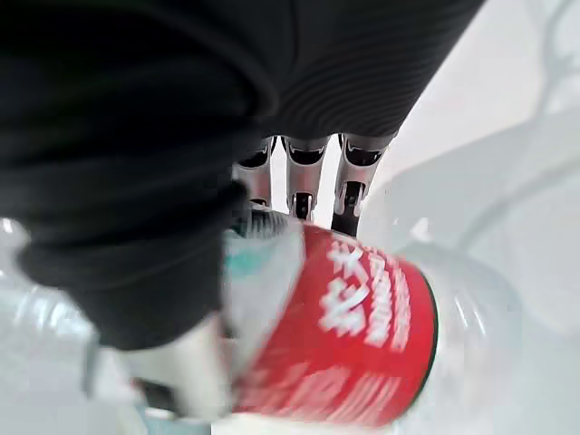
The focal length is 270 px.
For pixel (303,227) versus pixel (400,79), closer to the camera is pixel (400,79).
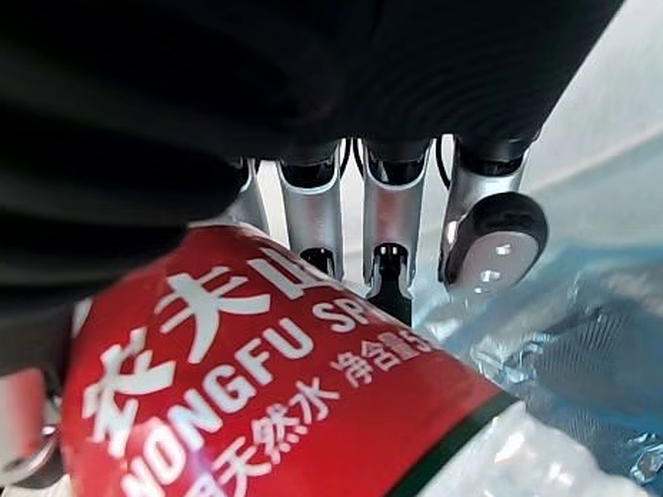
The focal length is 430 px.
For pixel (457,264) versus pixel (126,490), closer to the camera is pixel (126,490).
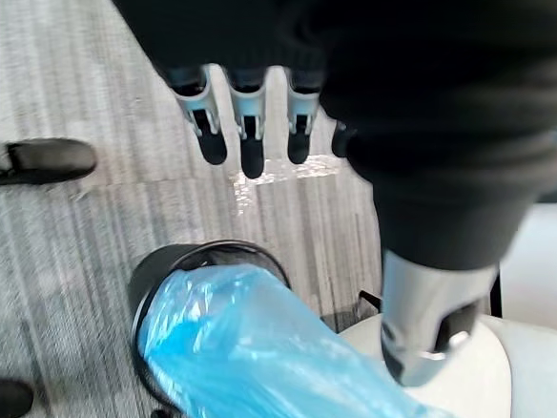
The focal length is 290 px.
For pixel (425,330) versus pixel (258,213), closer to the camera is pixel (425,330).
